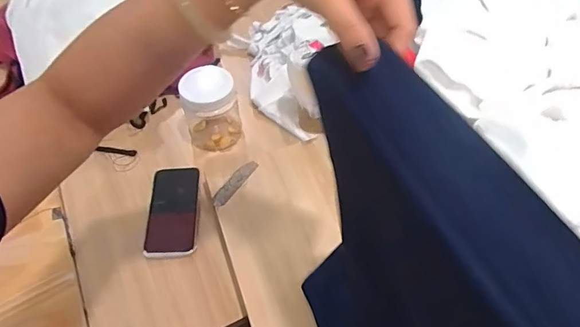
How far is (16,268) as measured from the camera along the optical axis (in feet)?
1.966

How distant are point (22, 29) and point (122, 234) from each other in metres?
0.484

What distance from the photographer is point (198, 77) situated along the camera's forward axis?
705 mm

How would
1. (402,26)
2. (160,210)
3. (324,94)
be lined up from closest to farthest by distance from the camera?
(402,26), (324,94), (160,210)

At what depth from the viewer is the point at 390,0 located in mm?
260

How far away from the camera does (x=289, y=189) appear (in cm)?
66.9

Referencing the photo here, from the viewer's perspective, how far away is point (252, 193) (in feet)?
2.161

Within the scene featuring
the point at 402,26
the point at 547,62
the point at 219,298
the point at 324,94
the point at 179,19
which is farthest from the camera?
the point at 547,62

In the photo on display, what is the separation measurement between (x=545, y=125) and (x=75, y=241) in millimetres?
759

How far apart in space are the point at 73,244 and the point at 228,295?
0.820 feet

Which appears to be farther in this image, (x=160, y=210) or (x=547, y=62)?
(x=547, y=62)

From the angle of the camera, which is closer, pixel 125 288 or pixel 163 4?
pixel 163 4

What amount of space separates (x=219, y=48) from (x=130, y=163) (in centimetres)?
34.1

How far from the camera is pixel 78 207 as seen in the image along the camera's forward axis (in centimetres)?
66.6

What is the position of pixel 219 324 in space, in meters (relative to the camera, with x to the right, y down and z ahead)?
(-0.096, 0.222, 0.573)

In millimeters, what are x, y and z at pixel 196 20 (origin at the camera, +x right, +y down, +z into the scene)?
(-72, -109, 321)

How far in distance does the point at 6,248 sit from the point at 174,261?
0.251 meters

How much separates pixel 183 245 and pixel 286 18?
0.599m

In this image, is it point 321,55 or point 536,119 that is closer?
point 321,55

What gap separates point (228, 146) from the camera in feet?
2.512

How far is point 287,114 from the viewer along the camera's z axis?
32.04 inches

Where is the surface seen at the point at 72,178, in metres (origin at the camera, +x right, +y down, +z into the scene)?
(-0.369, 0.025, 0.707)

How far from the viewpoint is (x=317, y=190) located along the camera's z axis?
668 millimetres
